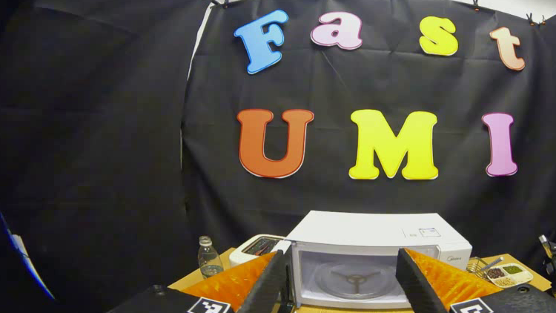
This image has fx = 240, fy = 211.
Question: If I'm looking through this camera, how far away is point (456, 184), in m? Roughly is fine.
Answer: 0.71 meters.

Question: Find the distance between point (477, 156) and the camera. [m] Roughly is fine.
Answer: 0.68 meters.

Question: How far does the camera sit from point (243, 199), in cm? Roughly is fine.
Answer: 96 centimeters.

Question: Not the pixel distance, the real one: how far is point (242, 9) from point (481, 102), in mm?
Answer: 1258 millimeters.

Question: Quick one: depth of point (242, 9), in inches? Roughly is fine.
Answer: 39 inches.

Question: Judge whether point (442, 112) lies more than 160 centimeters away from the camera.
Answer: No.

